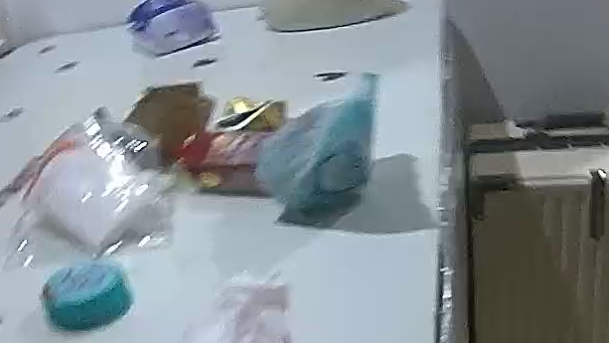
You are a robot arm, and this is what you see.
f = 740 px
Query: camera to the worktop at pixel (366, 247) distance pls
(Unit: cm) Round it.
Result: Estimated at 42 centimeters.
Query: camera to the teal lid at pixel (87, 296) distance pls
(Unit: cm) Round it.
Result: Estimated at 38 centimeters.
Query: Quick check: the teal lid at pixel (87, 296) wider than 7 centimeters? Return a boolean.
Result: False
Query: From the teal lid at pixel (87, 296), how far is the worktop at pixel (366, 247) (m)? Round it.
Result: Somewhere around 0.16 meters.
